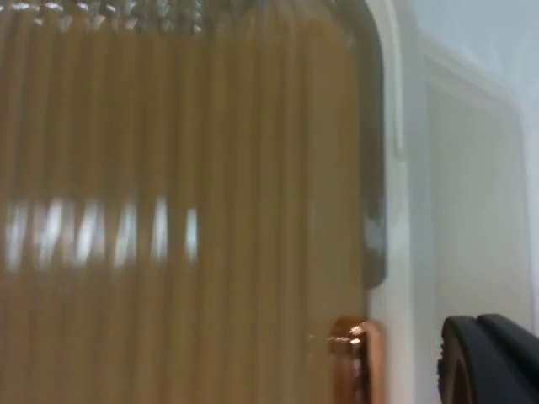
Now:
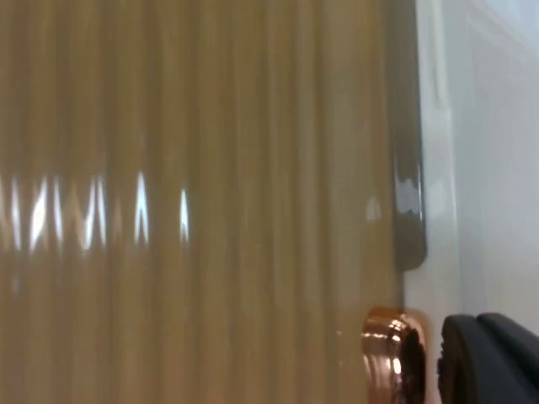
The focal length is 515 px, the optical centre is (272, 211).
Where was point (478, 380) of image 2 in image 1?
on the gripper
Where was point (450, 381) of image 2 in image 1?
on the gripper
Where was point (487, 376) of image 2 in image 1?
on the gripper
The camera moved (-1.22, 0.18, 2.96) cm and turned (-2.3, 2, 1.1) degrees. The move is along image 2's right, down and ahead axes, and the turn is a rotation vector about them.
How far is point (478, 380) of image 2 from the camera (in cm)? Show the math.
In image 1: it moves with the camera, so can't triangulate
Depth ≈ 8.9 cm
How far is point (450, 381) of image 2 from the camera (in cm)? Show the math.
In image 1: it moves with the camera, so can't triangulate
Depth ≈ 11.3 cm
